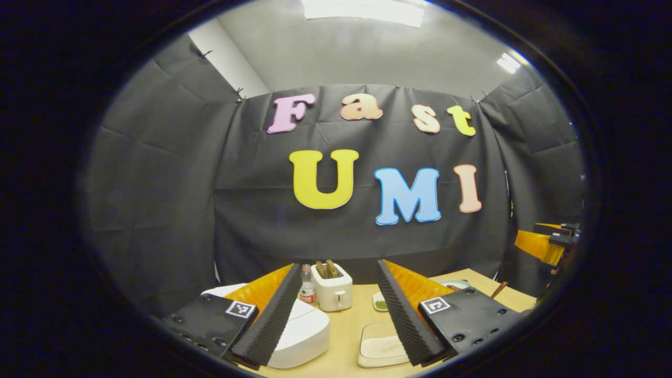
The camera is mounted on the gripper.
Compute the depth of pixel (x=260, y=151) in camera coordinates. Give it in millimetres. 923
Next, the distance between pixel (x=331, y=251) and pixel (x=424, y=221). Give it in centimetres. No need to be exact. 50
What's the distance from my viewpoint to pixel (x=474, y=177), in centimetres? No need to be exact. 76
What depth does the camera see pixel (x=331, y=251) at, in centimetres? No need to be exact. 78
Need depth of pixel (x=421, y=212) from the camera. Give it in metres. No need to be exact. 0.77
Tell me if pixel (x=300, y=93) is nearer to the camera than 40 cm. no
